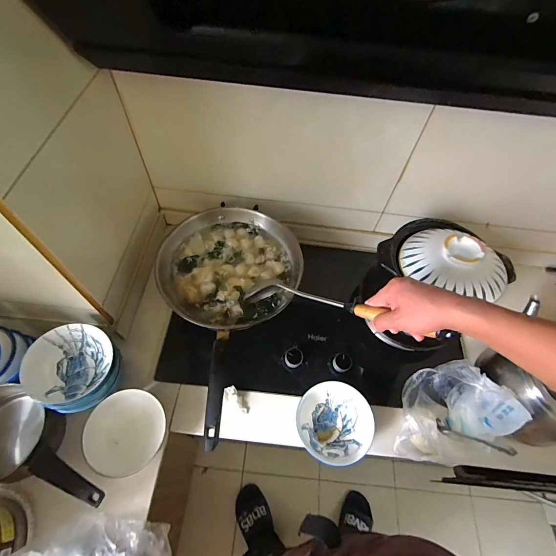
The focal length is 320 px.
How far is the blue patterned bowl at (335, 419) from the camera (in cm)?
64.4
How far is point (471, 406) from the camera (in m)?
0.59
